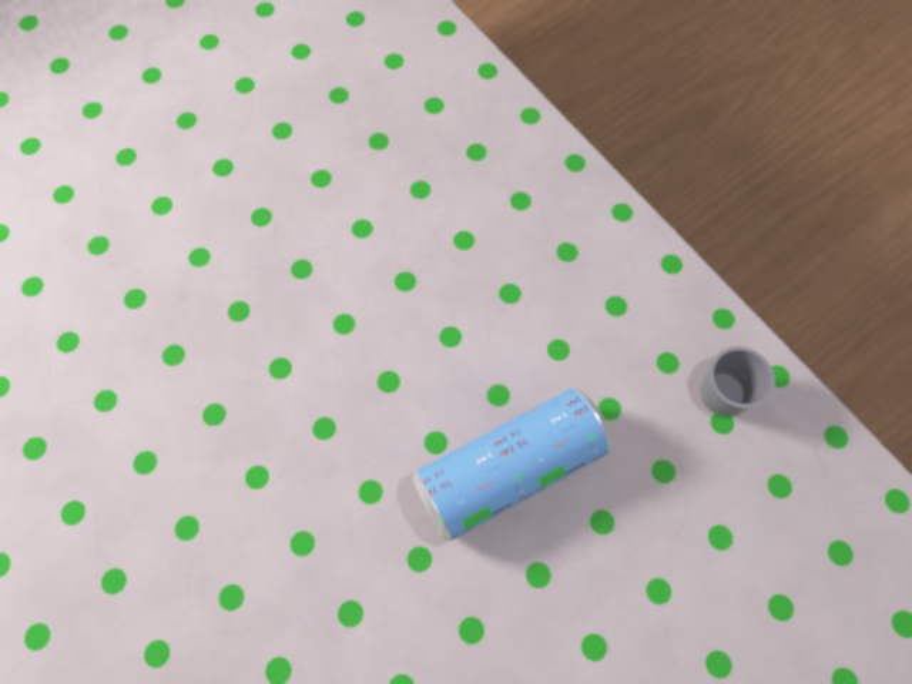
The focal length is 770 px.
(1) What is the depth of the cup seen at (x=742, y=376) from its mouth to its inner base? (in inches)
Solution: 1.5
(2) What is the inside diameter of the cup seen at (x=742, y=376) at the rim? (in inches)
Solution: 1.6
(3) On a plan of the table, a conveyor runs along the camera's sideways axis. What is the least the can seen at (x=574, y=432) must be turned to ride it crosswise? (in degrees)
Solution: 62
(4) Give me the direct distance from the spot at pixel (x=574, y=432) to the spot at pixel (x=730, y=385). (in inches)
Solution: 5.6
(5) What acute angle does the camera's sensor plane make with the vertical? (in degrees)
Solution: 71
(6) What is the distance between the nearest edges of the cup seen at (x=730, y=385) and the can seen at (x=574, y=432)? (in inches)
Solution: 3.2
